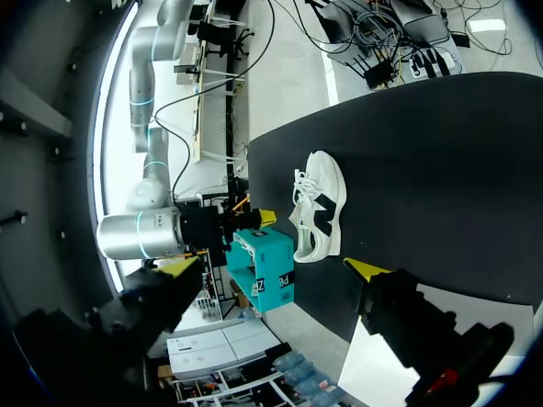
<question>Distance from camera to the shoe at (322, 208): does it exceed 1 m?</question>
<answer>No.</answer>
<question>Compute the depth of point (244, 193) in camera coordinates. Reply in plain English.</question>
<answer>From where the picture was taken, point (244, 193) is about 2.96 m away.</answer>
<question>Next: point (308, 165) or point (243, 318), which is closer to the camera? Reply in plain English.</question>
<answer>Between point (243, 318) and point (308, 165), the nearer to the camera turns out to be point (308, 165).</answer>
